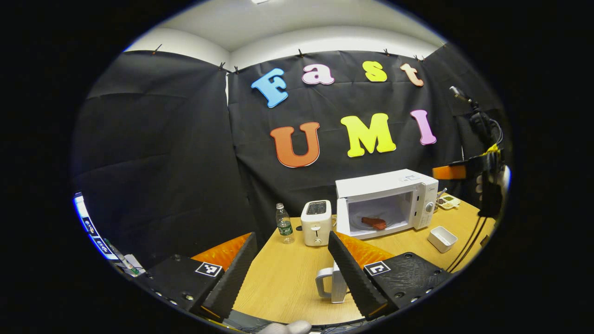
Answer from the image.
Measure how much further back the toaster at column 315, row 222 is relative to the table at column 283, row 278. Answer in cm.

14.8

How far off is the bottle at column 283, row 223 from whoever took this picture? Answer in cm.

55.0

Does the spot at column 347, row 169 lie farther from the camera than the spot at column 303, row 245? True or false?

True.

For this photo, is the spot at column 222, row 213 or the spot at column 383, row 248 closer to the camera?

spot at column 383, row 248

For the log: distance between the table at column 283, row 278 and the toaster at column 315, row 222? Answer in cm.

25.5

